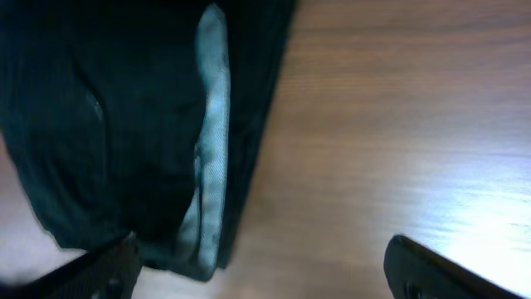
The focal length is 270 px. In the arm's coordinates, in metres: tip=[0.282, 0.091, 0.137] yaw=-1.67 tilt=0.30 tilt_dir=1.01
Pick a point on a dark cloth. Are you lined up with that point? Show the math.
Dark cloth: at (102, 90)
Where the gripper would land: (310, 139)
Offset right in the picture ≈ -0.211 m
Offset up in the picture ≈ 0.037 m
Picture right, in the arm's axes = (cos(yaw), sin(yaw)) = (cos(-1.67), sin(-1.67)) = (-0.099, -0.995)
Picture up, in the arm's axes = (-sin(yaw), cos(yaw)) = (0.995, -0.099)
Move = offset right · picture right + offset up · picture up = -0.211 · (-0.099, -0.995) + 0.037 · (0.995, -0.099) = (0.058, 0.206) m
Goal = tip + move = (0.282, 0.091) + (0.058, 0.206) = (0.340, 0.297) m
Distance to move = √(0.058² + 0.206²) = 0.214 m
Lined up (within 0.02 m)? 0.214 ≥ 0.02, so no
